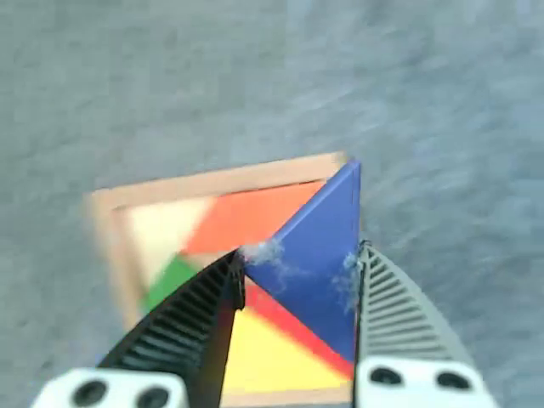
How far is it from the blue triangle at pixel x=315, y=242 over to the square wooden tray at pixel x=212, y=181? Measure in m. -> 0.070 m
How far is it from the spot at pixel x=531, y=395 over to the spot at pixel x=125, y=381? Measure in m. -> 0.193 m
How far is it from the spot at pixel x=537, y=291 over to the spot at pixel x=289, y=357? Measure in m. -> 0.115 m
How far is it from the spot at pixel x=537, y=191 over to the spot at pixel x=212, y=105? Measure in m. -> 0.144 m
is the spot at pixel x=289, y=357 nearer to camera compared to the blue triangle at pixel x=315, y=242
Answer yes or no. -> no
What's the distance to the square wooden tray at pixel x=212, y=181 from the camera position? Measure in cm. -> 17.3 cm
